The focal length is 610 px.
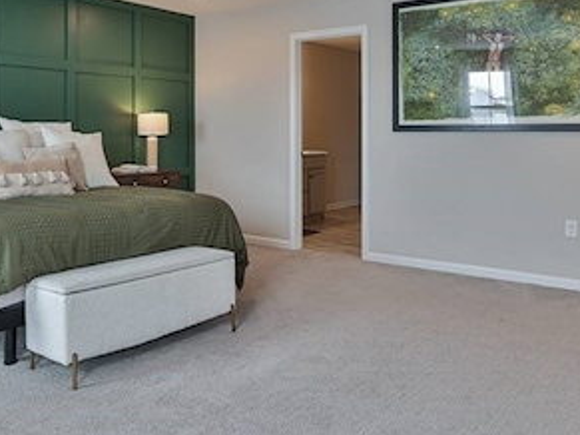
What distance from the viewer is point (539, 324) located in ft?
12.4

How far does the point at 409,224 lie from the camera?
5.31 meters

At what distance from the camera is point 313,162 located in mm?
7607

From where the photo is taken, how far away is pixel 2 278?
2592mm

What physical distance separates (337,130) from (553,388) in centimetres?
652

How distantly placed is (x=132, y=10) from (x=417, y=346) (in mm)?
4114

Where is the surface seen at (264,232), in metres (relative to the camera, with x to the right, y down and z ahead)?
(-0.28, 0.13, 6.17)

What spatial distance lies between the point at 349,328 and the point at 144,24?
3.77 metres

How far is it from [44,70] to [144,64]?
3.78 ft

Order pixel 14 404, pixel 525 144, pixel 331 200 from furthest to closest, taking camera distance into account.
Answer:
pixel 331 200 → pixel 525 144 → pixel 14 404

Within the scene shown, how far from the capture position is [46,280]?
2679mm

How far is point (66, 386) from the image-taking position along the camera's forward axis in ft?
8.70

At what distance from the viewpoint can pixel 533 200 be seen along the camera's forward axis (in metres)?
4.75

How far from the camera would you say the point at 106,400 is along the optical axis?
2.55m

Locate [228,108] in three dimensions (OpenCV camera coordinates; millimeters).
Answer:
(-653, -1133, 6233)

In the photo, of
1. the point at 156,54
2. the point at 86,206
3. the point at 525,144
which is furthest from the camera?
the point at 156,54

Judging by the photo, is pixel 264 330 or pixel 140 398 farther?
pixel 264 330

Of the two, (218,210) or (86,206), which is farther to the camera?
(218,210)

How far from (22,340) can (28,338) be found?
0.33 metres

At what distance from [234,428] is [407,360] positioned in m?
1.08

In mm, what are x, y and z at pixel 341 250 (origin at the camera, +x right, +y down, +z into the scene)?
(462, 289, 5997)

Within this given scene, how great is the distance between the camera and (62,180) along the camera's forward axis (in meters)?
3.86

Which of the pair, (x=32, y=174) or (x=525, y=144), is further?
(x=525, y=144)
